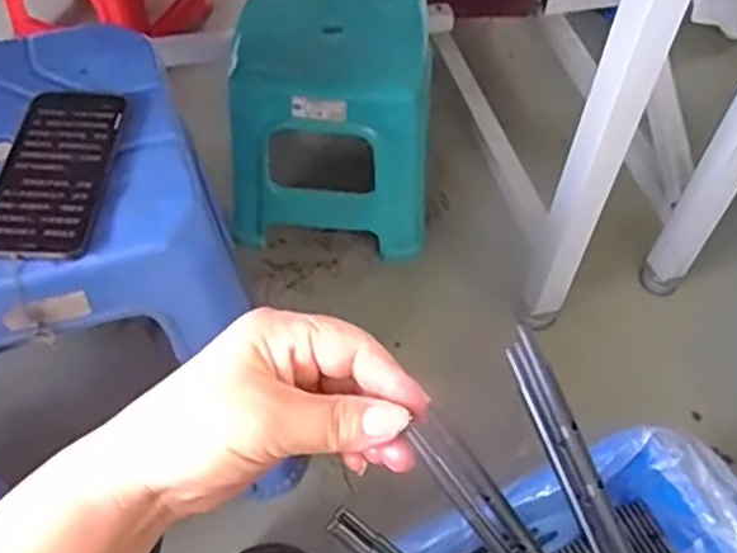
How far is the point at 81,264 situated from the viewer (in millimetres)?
542

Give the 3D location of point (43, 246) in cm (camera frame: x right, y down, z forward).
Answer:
(-22.8, -2.1, 54.4)

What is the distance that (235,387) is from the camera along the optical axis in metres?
0.308

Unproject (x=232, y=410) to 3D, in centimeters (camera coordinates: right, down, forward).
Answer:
(-5.4, 5.3, 30.4)

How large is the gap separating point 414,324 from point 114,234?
20.73 inches

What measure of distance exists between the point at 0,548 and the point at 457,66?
1018 millimetres

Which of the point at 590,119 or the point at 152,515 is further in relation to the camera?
the point at 590,119

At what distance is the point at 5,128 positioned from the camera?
2.045ft

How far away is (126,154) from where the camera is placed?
23.68 inches

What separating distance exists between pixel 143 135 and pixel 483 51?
0.919m

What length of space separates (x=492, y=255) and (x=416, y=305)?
0.491 ft

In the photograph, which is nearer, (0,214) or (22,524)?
(22,524)

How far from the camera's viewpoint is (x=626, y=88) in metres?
0.693

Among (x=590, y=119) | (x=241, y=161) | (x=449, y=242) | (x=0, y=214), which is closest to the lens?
(x=0, y=214)

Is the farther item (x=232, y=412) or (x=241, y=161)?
(x=241, y=161)

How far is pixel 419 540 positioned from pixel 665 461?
281 mm

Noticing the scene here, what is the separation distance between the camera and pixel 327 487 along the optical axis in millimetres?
887

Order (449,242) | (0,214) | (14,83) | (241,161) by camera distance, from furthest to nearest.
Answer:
(449,242)
(241,161)
(14,83)
(0,214)

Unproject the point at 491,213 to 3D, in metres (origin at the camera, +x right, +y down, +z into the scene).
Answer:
(0.179, -0.091, 1.095)

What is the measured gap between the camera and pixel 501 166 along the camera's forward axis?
43.16 inches

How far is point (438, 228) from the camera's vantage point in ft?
3.845

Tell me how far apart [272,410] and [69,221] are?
32.2cm

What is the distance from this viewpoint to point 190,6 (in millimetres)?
1330
